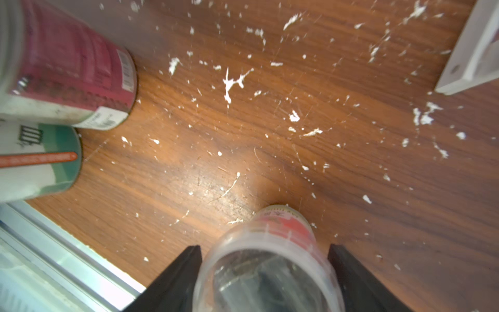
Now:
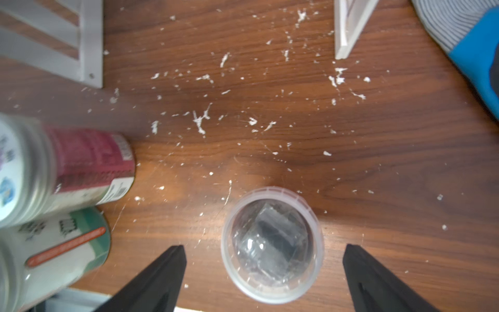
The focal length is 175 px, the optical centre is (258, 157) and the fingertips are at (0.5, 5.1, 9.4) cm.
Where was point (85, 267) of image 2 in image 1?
[40, 189]
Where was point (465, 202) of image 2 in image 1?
out of view
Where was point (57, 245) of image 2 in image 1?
[8, 155]
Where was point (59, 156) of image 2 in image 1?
[31, 47]
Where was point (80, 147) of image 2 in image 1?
[68, 47]
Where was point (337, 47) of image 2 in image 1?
[447, 76]
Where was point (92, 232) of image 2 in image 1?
[59, 154]
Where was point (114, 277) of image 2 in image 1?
[71, 211]
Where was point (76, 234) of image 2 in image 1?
[37, 149]
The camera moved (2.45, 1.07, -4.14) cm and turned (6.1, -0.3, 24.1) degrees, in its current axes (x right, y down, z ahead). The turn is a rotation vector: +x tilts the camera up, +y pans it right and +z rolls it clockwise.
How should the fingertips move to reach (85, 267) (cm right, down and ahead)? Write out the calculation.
Match in image 1: (40, 189)
Lens distortion: small, but non-square pixels can throw off triangulation
Depth ≈ 20.0 cm
Right of the camera ≈ -19.9 cm
Down from the camera ≈ 11.8 cm
From the fingertips = (right, down, depth) - fingertips = (-19.9, 11.8, 20.0) - (0.5, 5.1, 9.4) = (-20.4, 6.7, 10.6) cm
Is that point where the fingertips would close? no
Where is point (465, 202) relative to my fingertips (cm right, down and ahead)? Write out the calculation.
Match in image 1: out of view, so can't triangulate
Depth ≈ 15.2 cm
Right of the camera ≈ 18.1 cm
Down from the camera ≈ 3.7 cm
From the fingertips = (right, down, depth) - fingertips = (18.1, 3.7, 15.2) - (0.5, 5.1, 9.4) = (17.6, -1.4, 5.8) cm
Is that point where the fingertips would close? no
